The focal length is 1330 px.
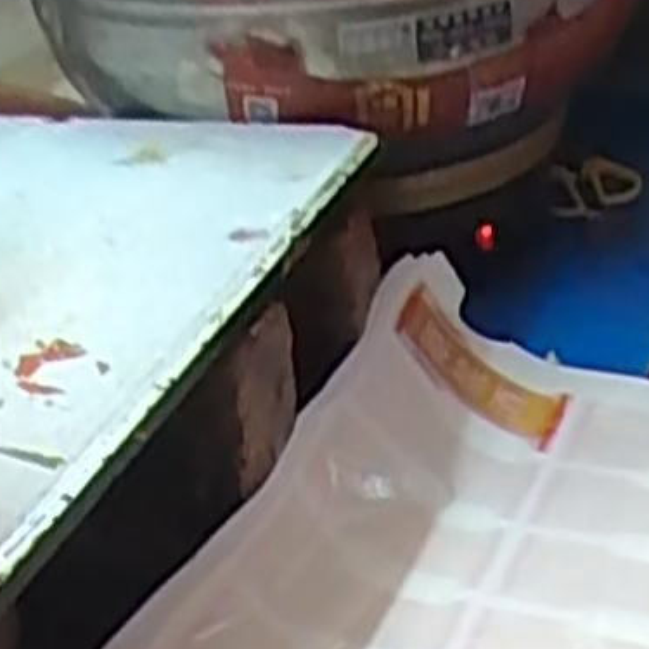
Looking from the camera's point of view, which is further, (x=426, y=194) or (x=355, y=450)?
(x=426, y=194)

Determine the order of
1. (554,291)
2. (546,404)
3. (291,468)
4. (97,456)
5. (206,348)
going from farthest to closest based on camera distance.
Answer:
(554,291)
(546,404)
(291,468)
(206,348)
(97,456)

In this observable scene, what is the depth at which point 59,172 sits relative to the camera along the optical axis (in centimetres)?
57.1

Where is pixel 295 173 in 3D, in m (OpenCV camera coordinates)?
(-0.011, -0.059, 0.538)

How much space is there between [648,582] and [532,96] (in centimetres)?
24.3

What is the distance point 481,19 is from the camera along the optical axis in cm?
56.2

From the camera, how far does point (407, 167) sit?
2.073 ft

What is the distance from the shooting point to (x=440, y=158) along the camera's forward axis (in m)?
0.633

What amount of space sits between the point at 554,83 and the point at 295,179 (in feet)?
0.607

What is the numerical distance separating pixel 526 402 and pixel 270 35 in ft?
0.641

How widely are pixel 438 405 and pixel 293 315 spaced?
106 millimetres

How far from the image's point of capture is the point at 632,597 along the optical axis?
0.495 metres

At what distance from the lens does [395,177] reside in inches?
25.14

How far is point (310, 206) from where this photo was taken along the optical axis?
51.0 cm

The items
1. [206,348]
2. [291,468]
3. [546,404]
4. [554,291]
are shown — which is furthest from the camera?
[554,291]

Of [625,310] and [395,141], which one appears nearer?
[395,141]

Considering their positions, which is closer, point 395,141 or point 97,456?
point 97,456

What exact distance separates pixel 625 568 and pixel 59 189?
0.900 ft

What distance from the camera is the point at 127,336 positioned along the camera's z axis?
449 mm

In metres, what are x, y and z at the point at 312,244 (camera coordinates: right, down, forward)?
(-0.004, -0.030, 0.512)

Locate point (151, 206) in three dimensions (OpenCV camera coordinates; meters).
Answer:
(-0.067, -0.045, 0.531)

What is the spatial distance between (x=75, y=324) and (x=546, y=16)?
257 millimetres

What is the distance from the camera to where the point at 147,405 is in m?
0.416
